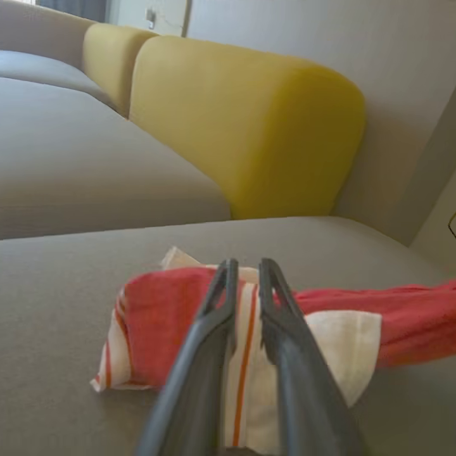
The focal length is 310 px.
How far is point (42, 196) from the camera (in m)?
0.52
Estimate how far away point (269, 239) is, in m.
0.50
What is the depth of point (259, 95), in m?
0.72
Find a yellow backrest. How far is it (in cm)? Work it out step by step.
Location: (253, 111)
Edge pixels: (229, 202), (257, 51)
Size in pixels = sqrt((257 - 229)^2 + (202 - 51)^2) = 154 px
True size: about 39.1 cm
Depth = focal length * true size / size in pixels = 310 * 39.1 / 154 = 78.7 cm
